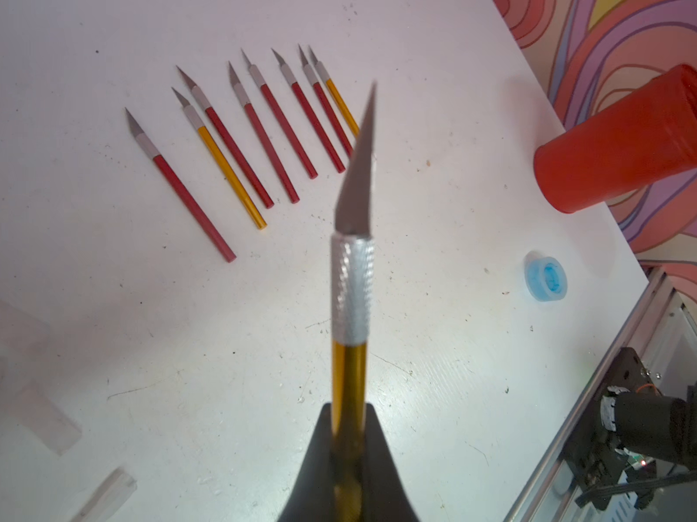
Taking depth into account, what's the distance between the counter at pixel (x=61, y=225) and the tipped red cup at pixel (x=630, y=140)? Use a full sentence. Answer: The estimated distance from the tipped red cup at pixel (x=630, y=140) to the counter at pixel (x=61, y=225) is 537 mm.
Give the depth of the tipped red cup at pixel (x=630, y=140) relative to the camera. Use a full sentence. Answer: From the lens, the tipped red cup at pixel (x=630, y=140) is about 329 mm away.
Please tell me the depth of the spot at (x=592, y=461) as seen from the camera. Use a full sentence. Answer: The distance between the lens and the spot at (x=592, y=461) is 326 mm.
